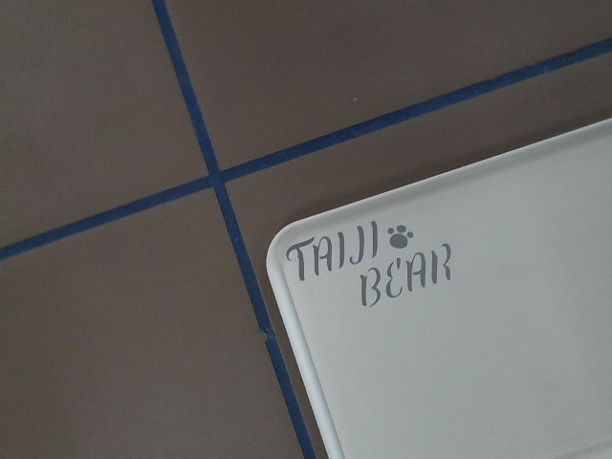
- How far does point 301,393 lie from the point of view of this shot in centimetres? Roughly is fine.
= 38
- How far does point 289,442 lie from the point of view of this shot in centimetres? Roughly is fine.
= 38
- How far does point 143,204 lie from the point of view of this shot in centimetres? Roughly is fine.
= 38
